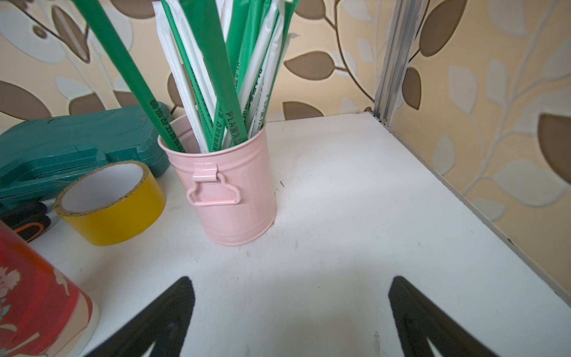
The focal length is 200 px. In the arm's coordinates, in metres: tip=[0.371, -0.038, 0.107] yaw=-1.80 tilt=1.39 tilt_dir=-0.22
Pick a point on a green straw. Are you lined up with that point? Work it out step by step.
Green straw: pixel (157, 120)
Going straight down, the gripper lands at: (297, 353)
Error right in the picture ≈ -0.095 m
Error up in the picture ≈ 0.090 m
Picture right, in the arm's axes = (cos(yaw), sin(yaw)) = (cos(-1.80), sin(-1.80)) = (-0.227, -0.974)
Picture up, in the arm's axes = (-sin(yaw), cos(yaw)) = (0.974, -0.227)
Move = error right * picture right + error up * picture up = -0.095 * (-0.227, -0.974) + 0.090 * (0.974, -0.227) = (0.109, 0.072) m
Target = tip + move = (0.371, -0.038) + (0.109, 0.072) = (0.480, 0.034) m
Length of the move = sqrt(0.109^2 + 0.072^2) = 0.131 m
Lined up (within 0.02 m)? 0.131 >= 0.02, so no
